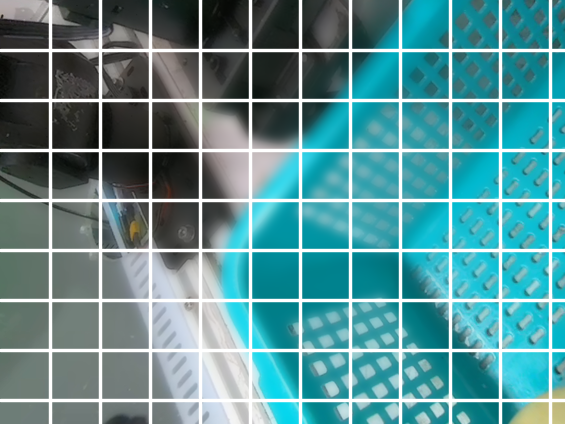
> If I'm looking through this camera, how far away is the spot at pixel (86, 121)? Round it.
15 inches
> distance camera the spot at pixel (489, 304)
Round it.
10 inches
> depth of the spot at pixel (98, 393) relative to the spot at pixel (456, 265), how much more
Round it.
8 inches
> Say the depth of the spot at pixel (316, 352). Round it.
9 inches
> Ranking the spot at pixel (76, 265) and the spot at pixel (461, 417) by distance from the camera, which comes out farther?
the spot at pixel (76, 265)
